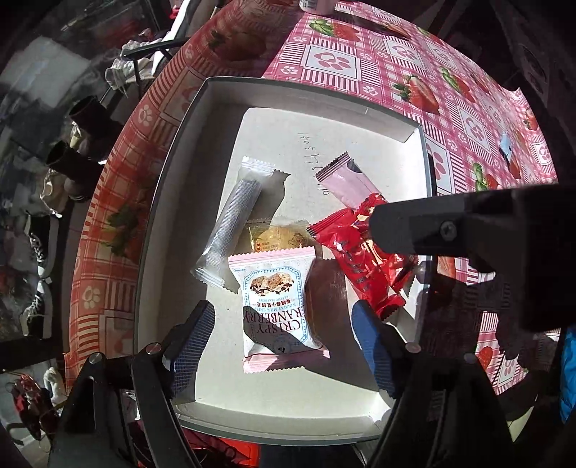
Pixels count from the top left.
Query: How far is the surface at (202, 275) from me, looking through this camera in mm? No need to be exact.
Result: about 151 mm
Query: How far is the surface at (265, 171) from me, looking through this camera in mm? No need to be exact.
Result: about 163 mm
Query: How far is the surface at (279, 111) from me, looking through this camera in mm? No need to be exact.
Result: about 181 mm
Query: How far is the surface at (130, 345) from me, looking through this camera in mm? No need to be exact.
Result: about 149 mm
Query: How far is the surface at (360, 255) from me, looking through this camera in mm? No need to be exact.
Result: about 150 mm
Query: How far is the surface at (370, 308) from me, looking through this camera in mm? No need to be exact.
Result: about 99 mm
Query: Find out if the surface at (386, 296) is farther than 350 mm from the camera
Result: no
